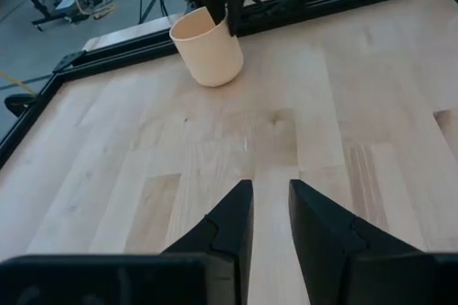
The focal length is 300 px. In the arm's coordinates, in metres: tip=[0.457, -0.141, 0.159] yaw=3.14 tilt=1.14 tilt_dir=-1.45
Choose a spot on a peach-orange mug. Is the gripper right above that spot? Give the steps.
Peach-orange mug: at (208, 47)
Where the gripper would land: below the picture
Error right in the picture ~ -0.080 m
Error up in the picture ~ 0.302 m
Picture right, in the arm's axes = (cos(yaw), sin(yaw)) = (cos(3.14), sin(3.14)) = (-1.000, 0.002)
Picture up, in the arm's axes = (-sin(yaw), cos(yaw)) = (-0.002, -1.000)
Move = error right * picture right + error up * picture up = -0.080 * (-1.000, 0.002) + 0.302 * (-0.002, -1.000) = (0.079, -0.302) m
Target = tip + move = (0.457, -0.141) + (0.079, -0.302) = (0.536, -0.443) m
Distance to move = sqrt(0.079**2 + (-0.302)**2) = 0.312 m
Lined up (within 0.02 m)? 0.312 >= 0.02, so no
